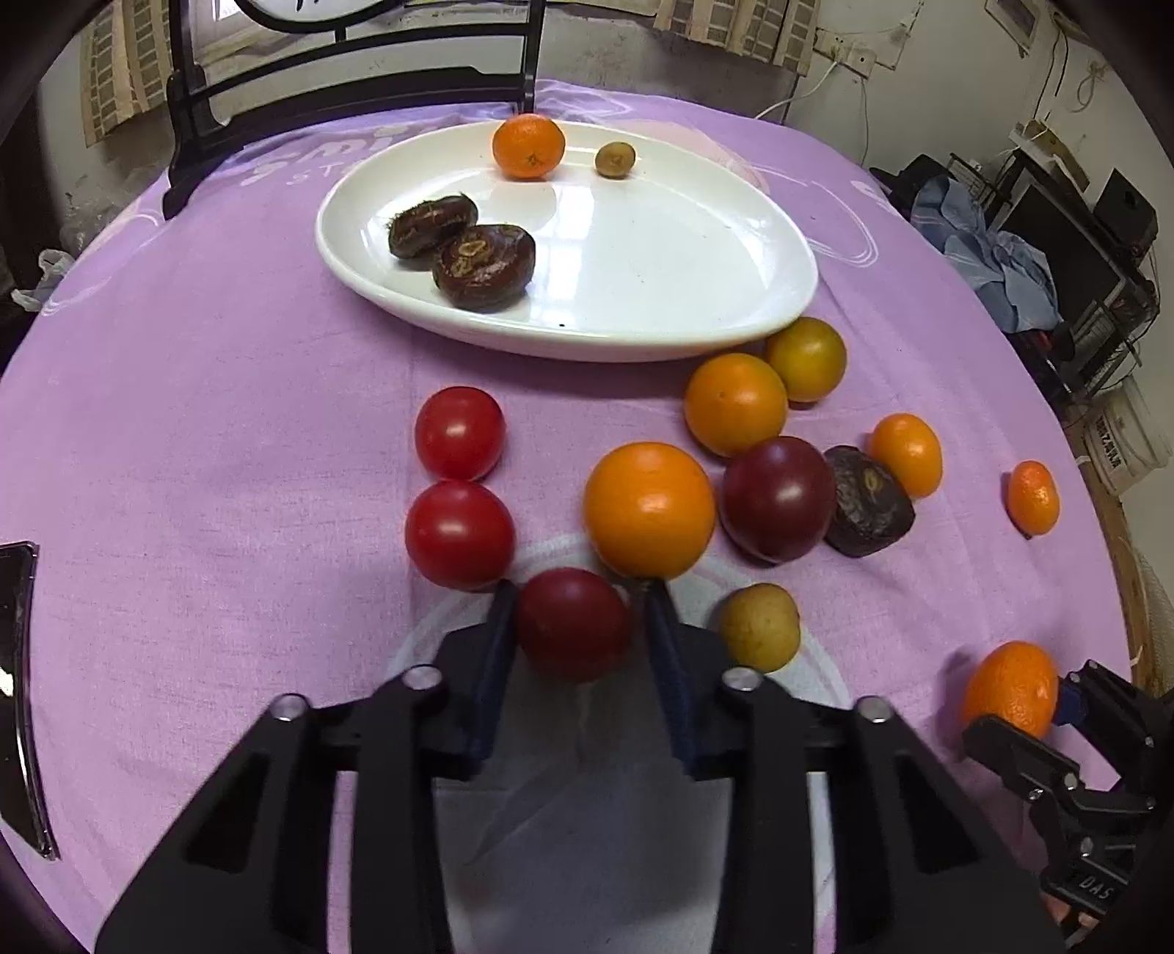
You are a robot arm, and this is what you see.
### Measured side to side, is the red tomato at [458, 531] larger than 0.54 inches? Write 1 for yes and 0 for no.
1

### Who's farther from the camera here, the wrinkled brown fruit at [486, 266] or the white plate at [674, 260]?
white plate

